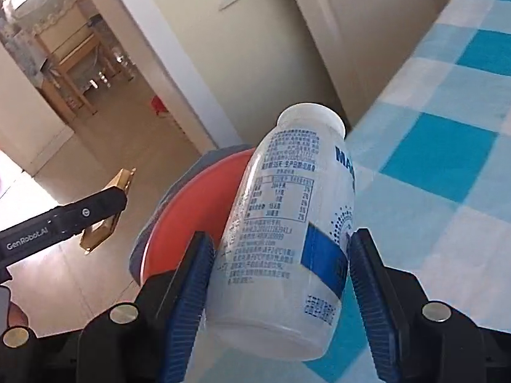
The white bottle @ (281, 264) is roughly 3.7 cm across.
